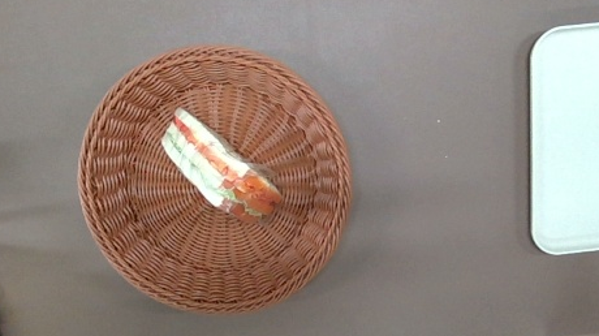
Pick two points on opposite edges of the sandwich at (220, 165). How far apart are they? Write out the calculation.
Physical span ≈ 5.0 cm
Opposite edges: (199, 190), (233, 151)
Apparent span = √((233 - 199)² + (190 - 151)²) = 52 px
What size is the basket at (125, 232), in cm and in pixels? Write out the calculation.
Physical span ≈ 29.3 cm
Opposite edges: (78, 179), (350, 179)
Apparent span = 350 - 78 = 272 px
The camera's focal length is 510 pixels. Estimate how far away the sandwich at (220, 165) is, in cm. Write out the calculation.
Distance = focal length × physical span / apparent span = 510 × 5.0 / 52 = 49.0 cm
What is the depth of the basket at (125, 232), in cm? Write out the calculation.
Distance = focal length × physical span / apparent span = 510 × 29.3 / 272 = 54.9 cm
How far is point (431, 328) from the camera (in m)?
0.64
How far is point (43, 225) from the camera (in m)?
0.61
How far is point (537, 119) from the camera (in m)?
0.58
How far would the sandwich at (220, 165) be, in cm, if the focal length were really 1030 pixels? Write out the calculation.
Distance = focal length × physical span / apparent span = 1030 × 5.0 / 52 = 99.0 cm
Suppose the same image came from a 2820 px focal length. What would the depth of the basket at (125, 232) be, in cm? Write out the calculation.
Distance = focal length × physical span / apparent span = 2820 × 29.3 / 272 = 303.8 cm
